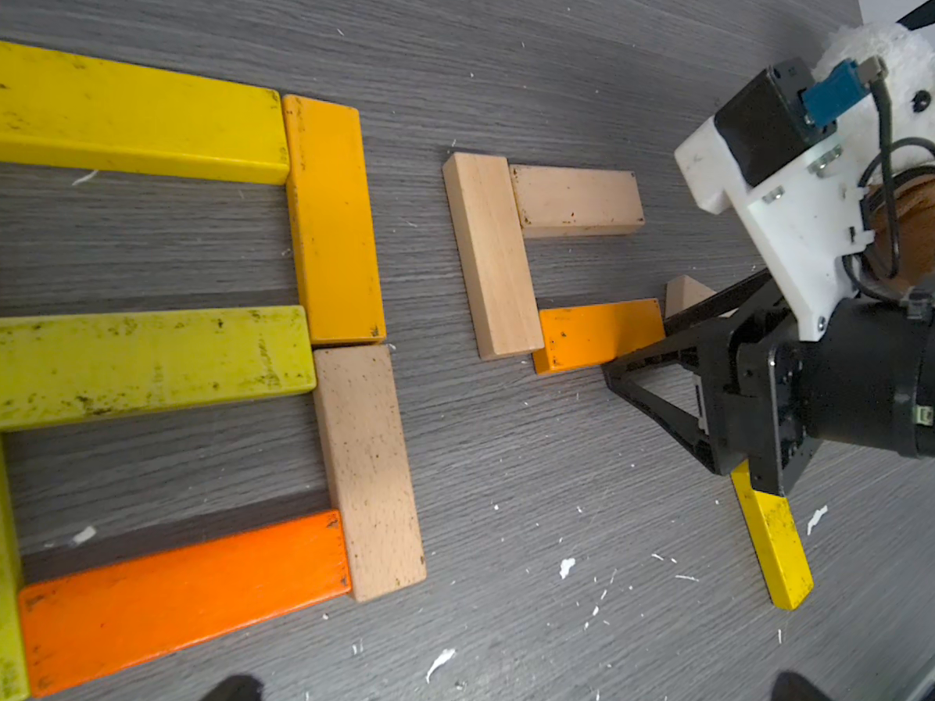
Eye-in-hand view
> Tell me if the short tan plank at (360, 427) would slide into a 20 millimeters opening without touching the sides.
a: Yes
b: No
b
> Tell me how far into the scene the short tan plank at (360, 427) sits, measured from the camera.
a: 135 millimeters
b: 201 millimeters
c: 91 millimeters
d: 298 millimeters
b
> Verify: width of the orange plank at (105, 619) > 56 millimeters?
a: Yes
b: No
b
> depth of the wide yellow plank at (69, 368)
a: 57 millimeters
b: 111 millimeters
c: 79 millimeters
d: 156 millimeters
d
